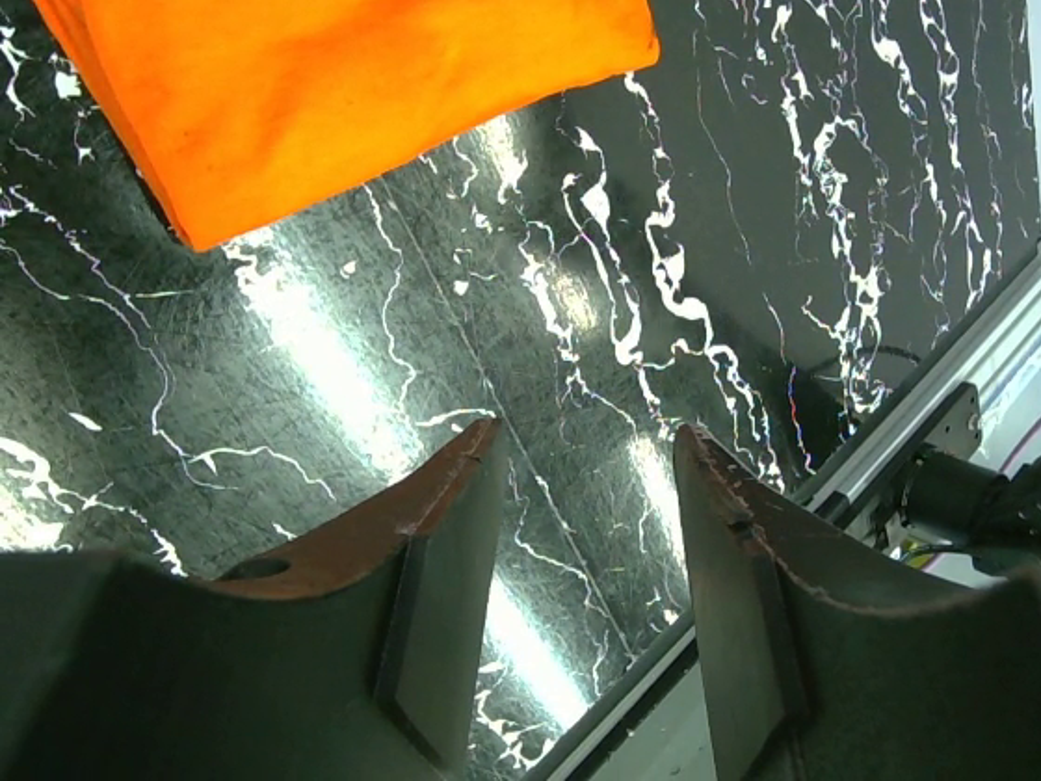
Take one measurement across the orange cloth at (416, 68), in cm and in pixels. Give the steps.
Physical size ≈ 20.9 cm
Edges: (79, 68), (634, 68)
Apparent size = 634 − 79 = 555 px
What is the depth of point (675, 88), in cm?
36.1
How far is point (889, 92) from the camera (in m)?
0.466
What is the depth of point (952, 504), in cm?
52.1
